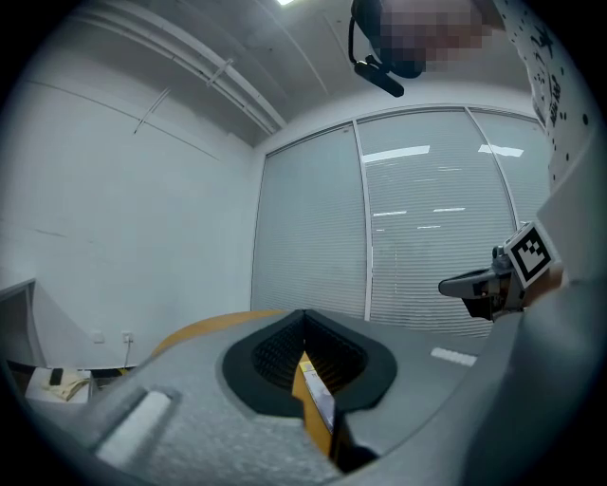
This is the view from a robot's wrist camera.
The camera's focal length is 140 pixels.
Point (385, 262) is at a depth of 83.6 cm.
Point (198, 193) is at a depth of 115.7 cm.
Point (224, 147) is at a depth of 139.3 cm.
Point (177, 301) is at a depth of 93.3 cm.
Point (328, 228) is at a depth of 107.2 cm.
